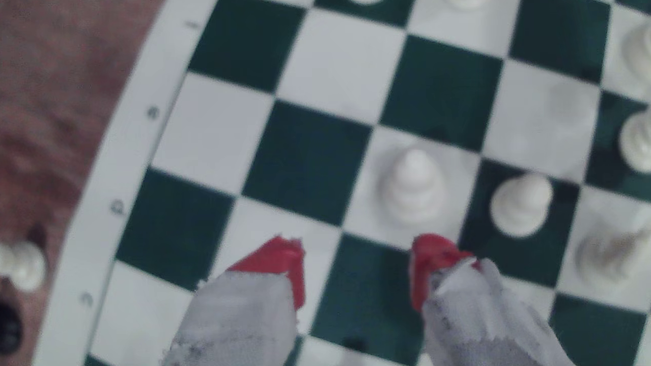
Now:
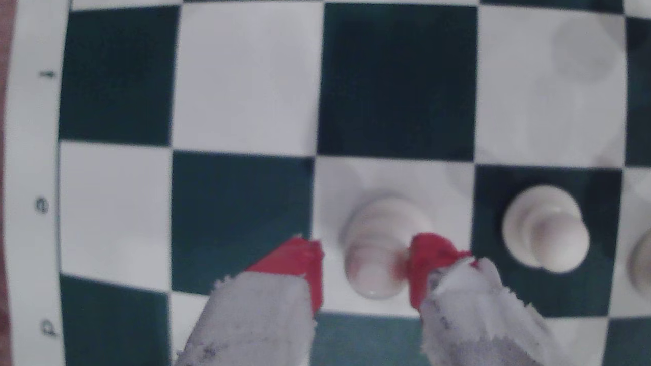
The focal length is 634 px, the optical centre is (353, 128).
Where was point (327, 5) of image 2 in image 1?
[408, 36]
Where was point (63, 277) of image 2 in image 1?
[150, 168]
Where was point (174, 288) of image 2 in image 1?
[244, 194]
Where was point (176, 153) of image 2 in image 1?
[277, 101]
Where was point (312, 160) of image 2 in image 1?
[372, 128]
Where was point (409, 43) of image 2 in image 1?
[455, 71]
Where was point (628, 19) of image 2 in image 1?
[602, 90]
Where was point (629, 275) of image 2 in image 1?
[576, 263]
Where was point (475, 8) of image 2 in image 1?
[502, 60]
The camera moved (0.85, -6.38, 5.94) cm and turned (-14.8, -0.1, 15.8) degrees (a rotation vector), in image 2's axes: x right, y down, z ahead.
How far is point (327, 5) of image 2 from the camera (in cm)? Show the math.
In image 1: (408, 36)
Lens distortion: small
Corrected for the turn = (408, 36) rotated by (14.8, 0.1, -15.8) degrees = (360, -153)
Parallax in y = -153 − 5 = -158 px
Pixels from centre = -153 − 128 = -281 px
Depth = (focal length × move down − pixels from centre × move ahead) ÷ parallax = (634 × (-6.38) − (-281) × 5.94) ÷ (-158) = (-4044.92 − (-1669.14)) ÷ (-158) = -2375.78 ÷ (-158) = 15.0 cm
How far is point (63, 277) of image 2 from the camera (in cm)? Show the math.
In image 1: (150, 168)
Lens distortion: too large to triangulate
Depth ≈ 15.8 cm
